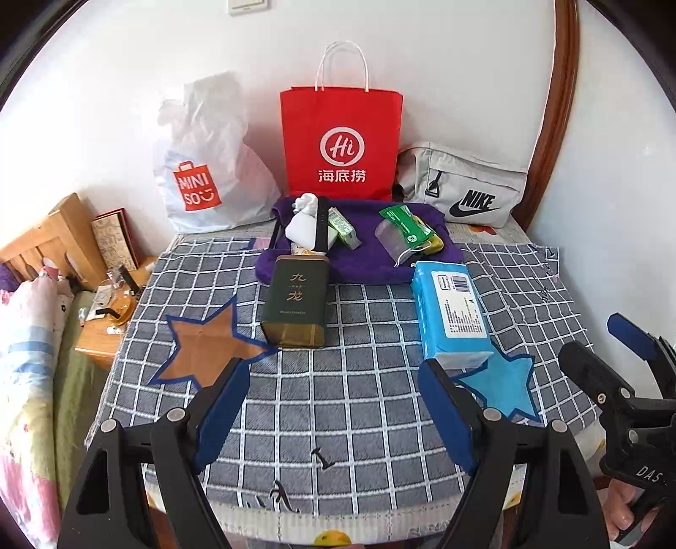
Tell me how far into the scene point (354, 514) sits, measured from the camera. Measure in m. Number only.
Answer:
0.208
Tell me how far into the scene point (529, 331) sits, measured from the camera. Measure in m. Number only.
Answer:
0.358
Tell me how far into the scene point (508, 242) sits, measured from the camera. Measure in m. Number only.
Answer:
0.532
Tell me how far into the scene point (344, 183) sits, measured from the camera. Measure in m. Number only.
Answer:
0.507
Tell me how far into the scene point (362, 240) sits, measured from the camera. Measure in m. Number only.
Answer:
0.493
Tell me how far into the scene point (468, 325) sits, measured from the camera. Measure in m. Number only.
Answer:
0.308
